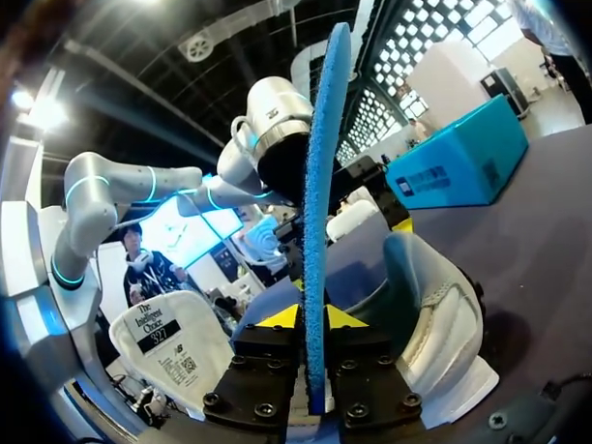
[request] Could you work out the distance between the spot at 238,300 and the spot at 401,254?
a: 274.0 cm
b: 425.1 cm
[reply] b: 425.1 cm
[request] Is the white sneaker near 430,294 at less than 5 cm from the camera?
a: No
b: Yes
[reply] a: No
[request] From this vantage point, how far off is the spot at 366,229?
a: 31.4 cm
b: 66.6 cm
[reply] b: 66.6 cm
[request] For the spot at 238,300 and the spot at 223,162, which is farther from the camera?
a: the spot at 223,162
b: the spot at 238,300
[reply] b: the spot at 238,300
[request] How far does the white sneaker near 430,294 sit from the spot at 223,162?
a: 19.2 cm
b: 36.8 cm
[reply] b: 36.8 cm
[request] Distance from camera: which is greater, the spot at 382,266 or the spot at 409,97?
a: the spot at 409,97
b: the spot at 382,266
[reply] a: the spot at 409,97
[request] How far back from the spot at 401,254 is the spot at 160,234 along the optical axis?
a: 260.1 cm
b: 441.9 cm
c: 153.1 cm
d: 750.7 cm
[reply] c: 153.1 cm
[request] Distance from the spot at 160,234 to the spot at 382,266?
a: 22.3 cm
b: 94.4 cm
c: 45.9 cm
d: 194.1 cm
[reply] d: 194.1 cm
